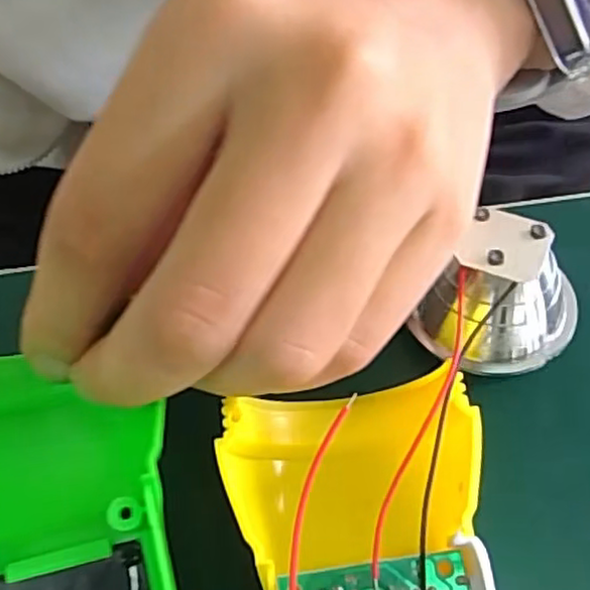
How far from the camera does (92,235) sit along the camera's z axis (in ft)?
0.379

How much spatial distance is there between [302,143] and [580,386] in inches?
4.03

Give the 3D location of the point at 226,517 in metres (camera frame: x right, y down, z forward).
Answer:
(-0.013, 0.044, 0.132)

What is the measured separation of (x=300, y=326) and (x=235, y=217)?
20 millimetres

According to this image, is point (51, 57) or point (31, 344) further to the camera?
point (51, 57)

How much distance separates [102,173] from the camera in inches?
4.46

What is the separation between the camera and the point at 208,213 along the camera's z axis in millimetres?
107

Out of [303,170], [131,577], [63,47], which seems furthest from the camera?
[63,47]

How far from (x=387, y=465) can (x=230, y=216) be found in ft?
0.226

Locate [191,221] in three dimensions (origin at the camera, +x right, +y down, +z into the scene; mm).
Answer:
(-16, -11, 109)

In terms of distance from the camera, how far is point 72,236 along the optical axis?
117 mm

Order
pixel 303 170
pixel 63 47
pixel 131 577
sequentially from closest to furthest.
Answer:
pixel 303 170 < pixel 131 577 < pixel 63 47

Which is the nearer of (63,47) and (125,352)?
(125,352)

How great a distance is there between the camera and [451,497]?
0.425ft

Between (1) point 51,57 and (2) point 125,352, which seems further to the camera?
(1) point 51,57

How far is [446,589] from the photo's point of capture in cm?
11.9

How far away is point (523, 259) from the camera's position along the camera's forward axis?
0.151m

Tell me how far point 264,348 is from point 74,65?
0.160 meters

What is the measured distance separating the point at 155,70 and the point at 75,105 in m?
0.139

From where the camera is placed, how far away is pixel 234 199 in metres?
0.106

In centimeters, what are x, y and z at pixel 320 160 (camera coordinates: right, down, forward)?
(0.4, -2.1, 10.7)

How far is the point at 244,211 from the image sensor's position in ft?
0.347
